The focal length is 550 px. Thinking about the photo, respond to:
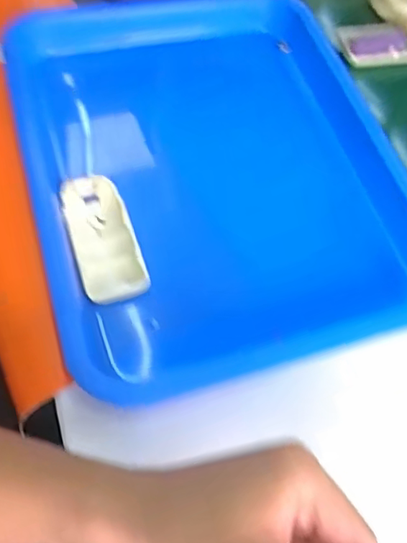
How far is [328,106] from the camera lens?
24.01 inches

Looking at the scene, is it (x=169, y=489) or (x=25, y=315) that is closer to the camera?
(x=169, y=489)

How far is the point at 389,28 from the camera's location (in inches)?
23.96

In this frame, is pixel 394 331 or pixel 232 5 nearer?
pixel 394 331

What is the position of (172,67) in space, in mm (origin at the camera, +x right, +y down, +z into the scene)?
(-32, -214, 580)

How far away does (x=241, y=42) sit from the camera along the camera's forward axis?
1.887 ft

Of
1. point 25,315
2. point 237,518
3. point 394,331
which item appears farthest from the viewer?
point 25,315

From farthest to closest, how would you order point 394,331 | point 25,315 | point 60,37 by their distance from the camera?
point 25,315, point 60,37, point 394,331

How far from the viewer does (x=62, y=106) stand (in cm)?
56.3

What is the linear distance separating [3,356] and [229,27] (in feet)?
1.392

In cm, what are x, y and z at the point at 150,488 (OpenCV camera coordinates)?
(-2.5, 10.3, 26.4)

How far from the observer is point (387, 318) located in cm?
39.7

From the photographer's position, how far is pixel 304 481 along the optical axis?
0.826 ft

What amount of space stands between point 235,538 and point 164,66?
477 mm

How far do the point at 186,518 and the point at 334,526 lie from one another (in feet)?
0.227

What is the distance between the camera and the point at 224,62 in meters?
0.585

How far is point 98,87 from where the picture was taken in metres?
0.566

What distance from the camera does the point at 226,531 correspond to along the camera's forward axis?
238 millimetres

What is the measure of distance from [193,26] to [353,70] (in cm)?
18.0

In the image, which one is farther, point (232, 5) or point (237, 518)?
point (232, 5)

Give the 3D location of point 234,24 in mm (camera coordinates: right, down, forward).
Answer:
(31, -254, 565)

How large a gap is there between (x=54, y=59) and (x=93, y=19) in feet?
0.175

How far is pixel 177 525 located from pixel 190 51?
0.474m
